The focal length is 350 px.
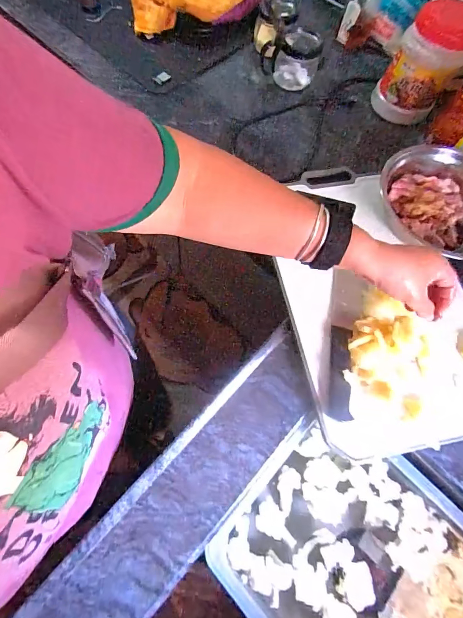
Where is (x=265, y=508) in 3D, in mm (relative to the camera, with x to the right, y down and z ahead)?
(37, 231, 490)

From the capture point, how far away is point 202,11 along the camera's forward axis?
23.27 inches

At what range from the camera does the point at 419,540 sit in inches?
19.23

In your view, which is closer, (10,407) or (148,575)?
(10,407)

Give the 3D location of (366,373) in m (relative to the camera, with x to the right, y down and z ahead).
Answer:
(0.159, 0.068, 0.464)

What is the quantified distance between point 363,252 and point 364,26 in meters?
0.636

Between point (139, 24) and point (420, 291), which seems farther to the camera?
point (139, 24)

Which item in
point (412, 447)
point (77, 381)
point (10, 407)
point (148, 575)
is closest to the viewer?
point (10, 407)

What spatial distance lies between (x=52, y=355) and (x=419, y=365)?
0.427 meters

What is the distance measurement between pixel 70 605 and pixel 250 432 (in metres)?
0.243

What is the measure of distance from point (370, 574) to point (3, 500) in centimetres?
42.9

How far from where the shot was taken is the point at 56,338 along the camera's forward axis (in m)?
0.236

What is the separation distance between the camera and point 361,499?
1.639 feet

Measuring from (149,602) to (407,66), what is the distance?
2.566ft

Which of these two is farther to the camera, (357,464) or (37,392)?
(357,464)

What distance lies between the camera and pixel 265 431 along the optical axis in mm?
463

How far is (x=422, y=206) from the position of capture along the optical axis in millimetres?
527

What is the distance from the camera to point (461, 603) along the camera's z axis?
18.40 inches

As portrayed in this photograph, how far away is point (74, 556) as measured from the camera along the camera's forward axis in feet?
1.339

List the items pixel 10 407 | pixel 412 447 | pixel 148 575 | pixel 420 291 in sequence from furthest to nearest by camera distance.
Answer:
pixel 412 447 > pixel 148 575 > pixel 420 291 > pixel 10 407

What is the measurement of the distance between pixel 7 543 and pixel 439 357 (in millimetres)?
477

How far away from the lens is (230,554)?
18.43 inches

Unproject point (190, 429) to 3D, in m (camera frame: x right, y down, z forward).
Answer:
(-0.052, 0.134, 0.453)
